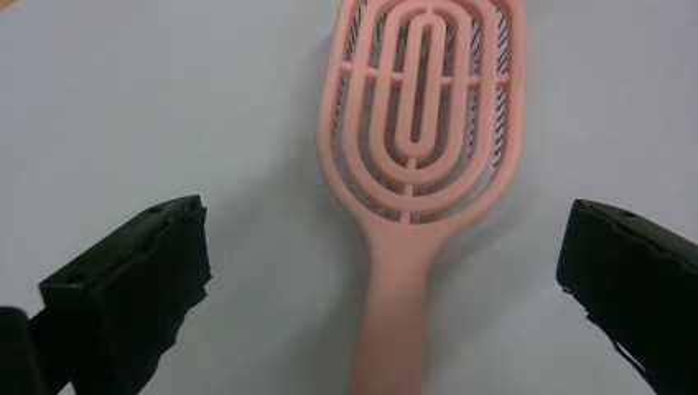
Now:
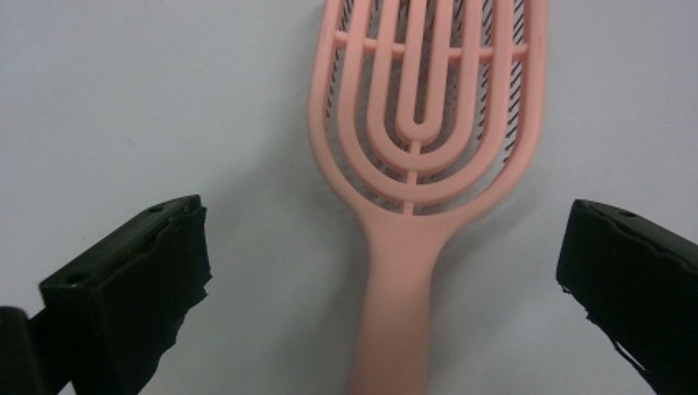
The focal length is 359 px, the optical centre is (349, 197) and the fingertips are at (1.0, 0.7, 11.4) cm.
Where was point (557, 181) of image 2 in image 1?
[540, 195]
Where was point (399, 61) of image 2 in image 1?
[397, 88]
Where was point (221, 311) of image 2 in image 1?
[226, 314]
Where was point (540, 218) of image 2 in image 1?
[527, 228]
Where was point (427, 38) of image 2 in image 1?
[422, 68]
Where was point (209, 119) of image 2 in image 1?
[225, 137]
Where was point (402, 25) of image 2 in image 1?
[400, 55]
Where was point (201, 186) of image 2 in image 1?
[214, 197]
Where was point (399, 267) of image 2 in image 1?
[397, 273]
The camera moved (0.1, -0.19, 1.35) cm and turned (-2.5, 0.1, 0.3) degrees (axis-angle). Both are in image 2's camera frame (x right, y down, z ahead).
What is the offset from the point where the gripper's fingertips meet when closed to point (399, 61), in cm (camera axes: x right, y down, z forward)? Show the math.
Same point in image 1: (397, 88)
Lens distortion: small
Without the rotation = (397, 88) rotated by (2.5, -0.1, -0.3) degrees = (396, 70)
Disparity in y = 70 - 61 = 9 px, too small to triangulate
Depth ≈ 12.2 cm
Right of the camera = (x - centre x) * depth / focal length = (399 - 349) * 12.2 / 359 = 1.7 cm
Down from the camera = (y - centre y) * depth / focal length = (61 - 197) * 12.2 / 359 = -4.6 cm
From the fingertips = (right, down, depth) - fingertips = (1.7, -4.6, 12.2) - (1.0, 0.7, 11.4) = (0.7, -5.3, 0.8) cm
Between the fingers? no
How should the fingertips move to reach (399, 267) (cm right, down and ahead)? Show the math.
Same point in image 1: (397, 273)
Lens distortion: small, but there's too little parallax to triangulate reliably
Depth ≈ 11.1 cm
Right of the camera = (x - centre x) * depth / focal length = (399 - 349) * 11.1 / 359 = 1.5 cm
Down from the camera = (y - centre y) * depth / focal length = (267 - 197) * 11.1 / 359 = 2.2 cm
From the fingertips = (right, down, depth) - fingertips = (1.5, 2.2, 11.1) - (1.0, 0.7, 11.4) = (0.5, 1.5, -0.3) cm
Between the fingers? maybe
